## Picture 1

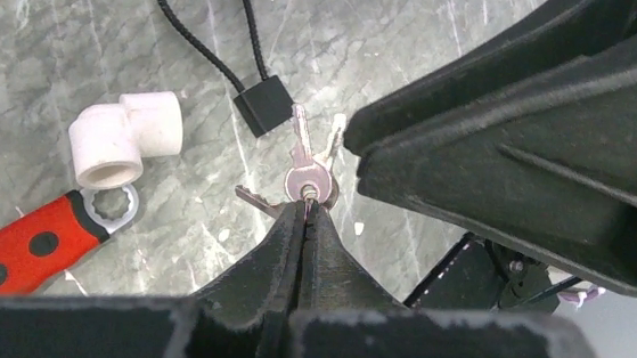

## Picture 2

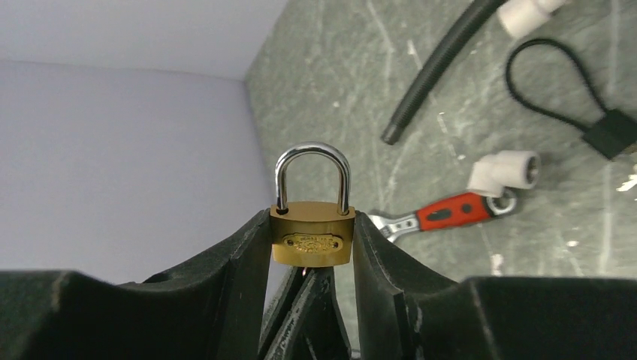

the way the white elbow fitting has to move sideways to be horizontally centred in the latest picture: left.
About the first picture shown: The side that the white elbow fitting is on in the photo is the left.
